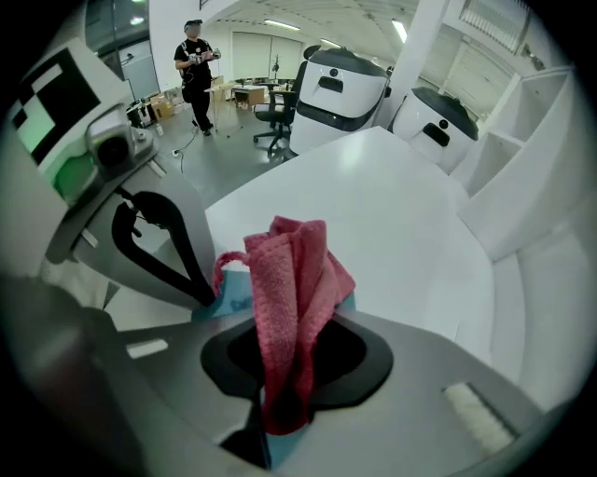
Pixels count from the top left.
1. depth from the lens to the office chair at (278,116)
About 1212 millimeters.
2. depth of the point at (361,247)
About 159 millimeters.
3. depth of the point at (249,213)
About 159 millimeters.
